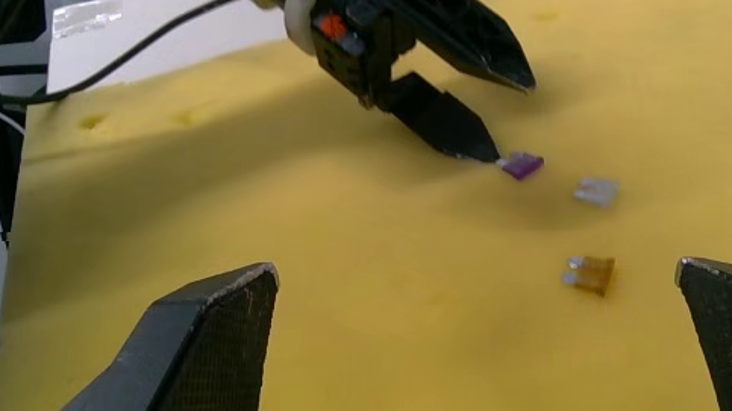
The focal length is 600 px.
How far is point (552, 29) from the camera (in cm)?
40.8
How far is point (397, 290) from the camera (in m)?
0.242
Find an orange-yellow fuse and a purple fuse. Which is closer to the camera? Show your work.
Orange-yellow fuse: at (588, 273), depth ≈ 24.1 cm
Purple fuse: at (522, 164), depth ≈ 29.7 cm
Depths: 24.1 < 29.7
Answer: orange-yellow fuse
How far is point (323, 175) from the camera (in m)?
0.301
